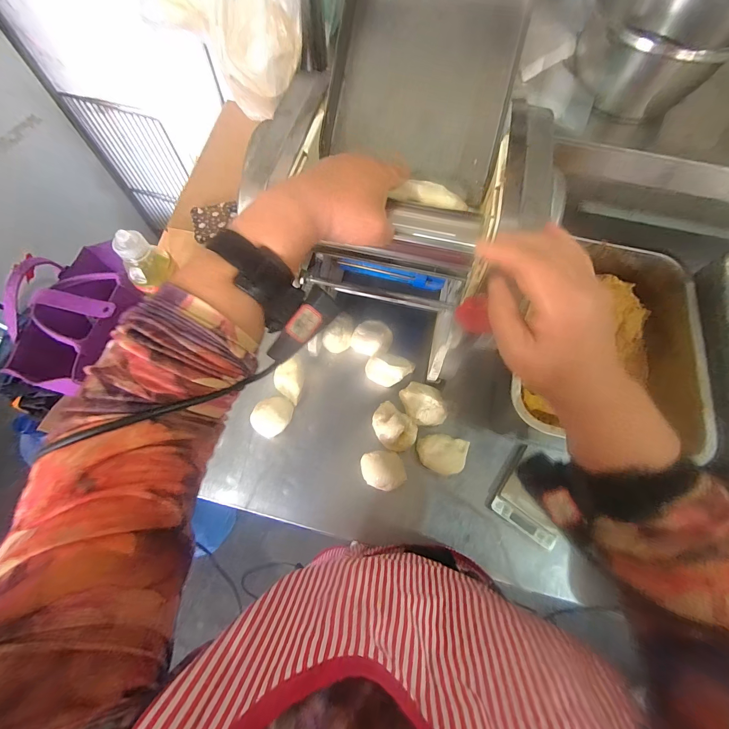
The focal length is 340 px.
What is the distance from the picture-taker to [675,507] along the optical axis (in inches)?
8.73

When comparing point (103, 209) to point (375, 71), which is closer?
point (375, 71)

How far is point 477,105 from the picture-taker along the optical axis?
14.47 inches

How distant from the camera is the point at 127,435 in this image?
0.674 ft

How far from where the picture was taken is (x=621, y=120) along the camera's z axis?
1.514 ft

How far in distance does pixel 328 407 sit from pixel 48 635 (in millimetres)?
471

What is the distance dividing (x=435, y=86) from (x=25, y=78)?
41.23 inches

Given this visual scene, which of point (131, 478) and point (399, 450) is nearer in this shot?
point (131, 478)

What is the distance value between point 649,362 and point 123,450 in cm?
71.0

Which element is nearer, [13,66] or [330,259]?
[330,259]

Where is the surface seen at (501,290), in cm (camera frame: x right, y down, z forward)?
(9.8, -5.3, 24.2)

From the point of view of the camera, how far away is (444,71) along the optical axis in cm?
37.3

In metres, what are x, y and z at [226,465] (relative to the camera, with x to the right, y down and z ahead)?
(-0.228, 0.167, 0.558)

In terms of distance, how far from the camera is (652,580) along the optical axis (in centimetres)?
23.7

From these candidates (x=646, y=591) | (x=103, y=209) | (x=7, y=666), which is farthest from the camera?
(x=103, y=209)

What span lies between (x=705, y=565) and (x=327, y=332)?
508 mm

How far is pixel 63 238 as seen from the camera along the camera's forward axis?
39.90 inches

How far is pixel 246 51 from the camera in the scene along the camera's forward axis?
13.18 inches

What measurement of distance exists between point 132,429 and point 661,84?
673 millimetres

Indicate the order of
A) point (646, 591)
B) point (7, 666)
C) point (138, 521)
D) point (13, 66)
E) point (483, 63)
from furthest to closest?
point (13, 66)
point (483, 63)
point (646, 591)
point (138, 521)
point (7, 666)

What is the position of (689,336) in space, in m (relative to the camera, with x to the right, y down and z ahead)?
(0.484, -0.042, 0.503)

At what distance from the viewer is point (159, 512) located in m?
0.195

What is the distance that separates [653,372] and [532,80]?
18.49 inches
